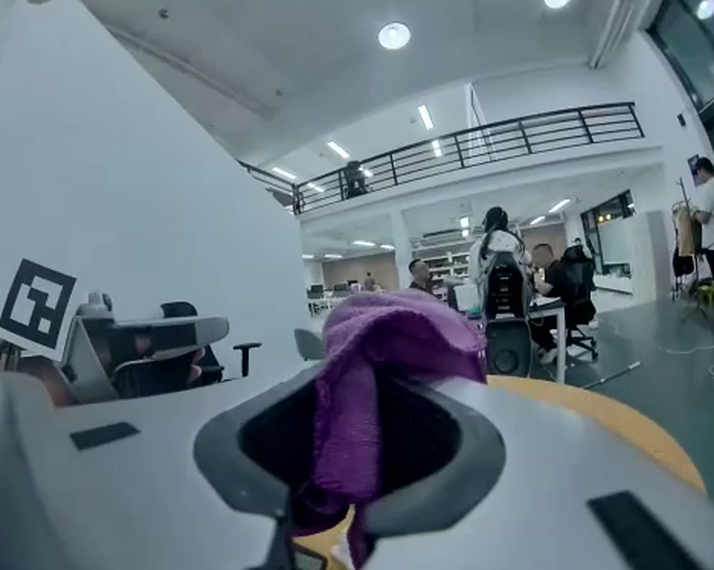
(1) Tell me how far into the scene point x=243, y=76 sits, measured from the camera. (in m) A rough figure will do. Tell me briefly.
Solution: The camera sees point x=243, y=76 at a depth of 3.4 meters.
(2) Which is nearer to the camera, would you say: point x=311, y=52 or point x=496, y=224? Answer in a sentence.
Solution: Comparing how far point x=311, y=52 and point x=496, y=224 are from the camera, the nearer is point x=496, y=224.
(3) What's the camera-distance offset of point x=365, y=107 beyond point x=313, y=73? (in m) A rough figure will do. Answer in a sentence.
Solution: The offset in depth of point x=365, y=107 relative to point x=313, y=73 is 0.7 meters.
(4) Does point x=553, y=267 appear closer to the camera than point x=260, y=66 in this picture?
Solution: Yes
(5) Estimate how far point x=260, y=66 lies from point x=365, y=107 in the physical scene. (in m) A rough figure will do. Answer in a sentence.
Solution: Point x=260, y=66 lies at a distance from point x=365, y=107 of about 2.5 meters.
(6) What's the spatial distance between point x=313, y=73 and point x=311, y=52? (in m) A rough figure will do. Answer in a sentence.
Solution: Measured in 3D, the distance from point x=313, y=73 to point x=311, y=52 is 0.5 meters.
